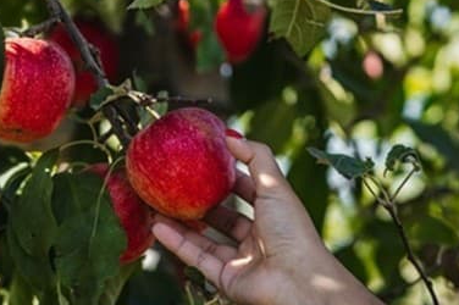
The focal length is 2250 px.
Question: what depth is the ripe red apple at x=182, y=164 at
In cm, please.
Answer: 152.6 cm

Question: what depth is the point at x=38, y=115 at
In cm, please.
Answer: 158.8 cm

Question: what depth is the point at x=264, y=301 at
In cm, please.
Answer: 152.7 cm

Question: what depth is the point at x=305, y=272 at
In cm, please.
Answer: 150.8 cm

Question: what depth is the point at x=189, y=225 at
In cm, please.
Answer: 162.1 cm

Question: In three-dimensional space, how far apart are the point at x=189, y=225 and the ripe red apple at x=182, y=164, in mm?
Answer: 105 mm

